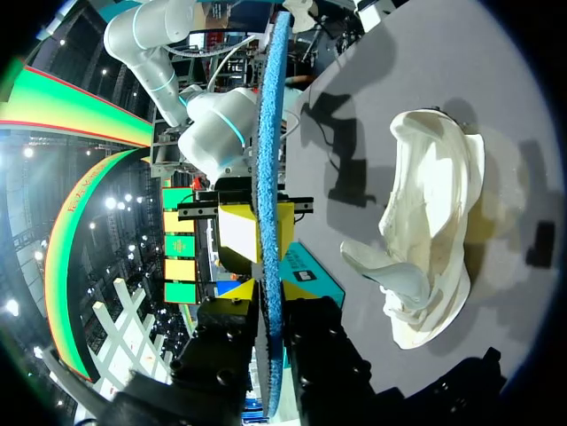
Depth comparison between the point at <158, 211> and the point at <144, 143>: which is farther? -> The point at <158, 211>.
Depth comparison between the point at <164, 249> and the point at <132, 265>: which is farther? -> The point at <164, 249>.
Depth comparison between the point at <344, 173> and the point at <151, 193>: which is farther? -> The point at <151, 193>.
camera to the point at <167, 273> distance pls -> Around 20.6 feet.
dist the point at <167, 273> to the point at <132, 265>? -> Around 5.3 feet.
